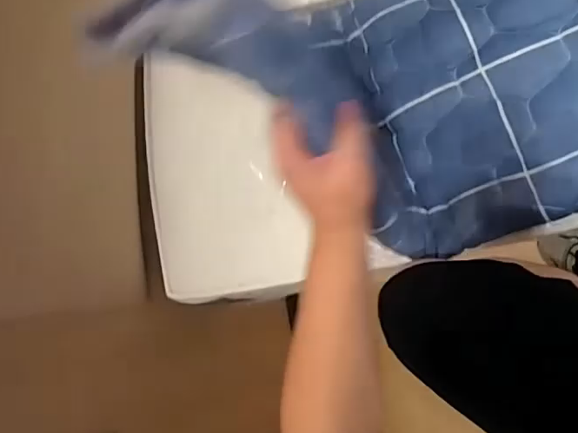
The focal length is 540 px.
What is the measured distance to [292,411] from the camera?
1.414 feet

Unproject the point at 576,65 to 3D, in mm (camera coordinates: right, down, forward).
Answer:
(336, -182, 552)

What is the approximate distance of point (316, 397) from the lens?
0.43m

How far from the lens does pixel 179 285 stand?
1.05 meters

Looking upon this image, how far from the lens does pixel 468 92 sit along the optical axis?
63.8 centimetres

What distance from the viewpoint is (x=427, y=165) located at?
677 millimetres

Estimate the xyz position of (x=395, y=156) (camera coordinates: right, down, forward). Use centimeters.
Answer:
(14.2, -8.0, 70.5)

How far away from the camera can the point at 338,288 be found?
44.2 cm

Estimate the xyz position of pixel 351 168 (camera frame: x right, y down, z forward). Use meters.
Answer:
(0.050, -0.039, 0.430)

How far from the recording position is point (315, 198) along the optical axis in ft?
1.45

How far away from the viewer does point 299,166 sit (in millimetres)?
441

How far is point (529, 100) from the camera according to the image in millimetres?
587
